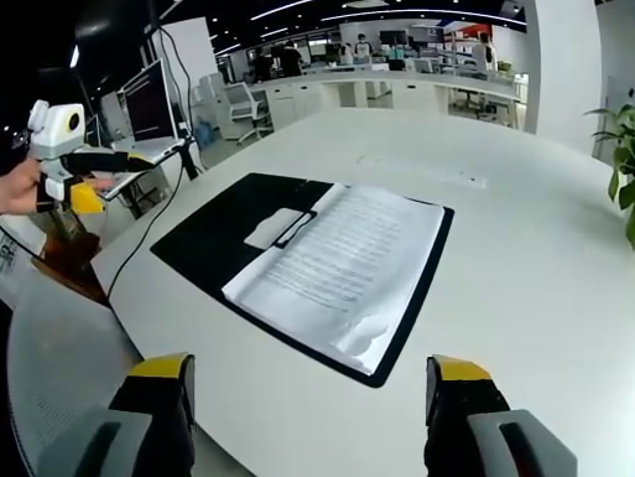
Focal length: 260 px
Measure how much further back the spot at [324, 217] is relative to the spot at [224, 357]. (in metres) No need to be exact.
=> ~0.15 metres
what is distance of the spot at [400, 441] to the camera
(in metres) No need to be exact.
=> ~0.16 metres
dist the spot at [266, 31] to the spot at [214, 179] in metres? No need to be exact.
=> ~5.78 metres
